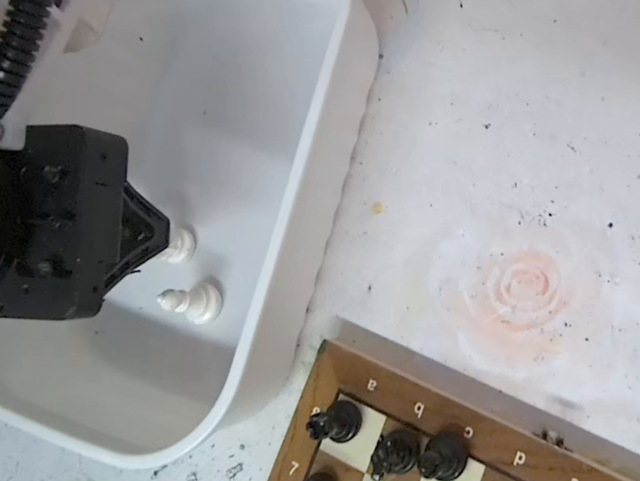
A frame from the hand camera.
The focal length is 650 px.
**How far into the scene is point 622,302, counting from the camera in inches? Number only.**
10.9

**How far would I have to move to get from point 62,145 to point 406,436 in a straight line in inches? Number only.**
6.9

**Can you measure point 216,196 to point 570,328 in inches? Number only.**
8.1

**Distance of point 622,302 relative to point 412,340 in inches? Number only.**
4.1

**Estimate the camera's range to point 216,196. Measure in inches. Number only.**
15.2

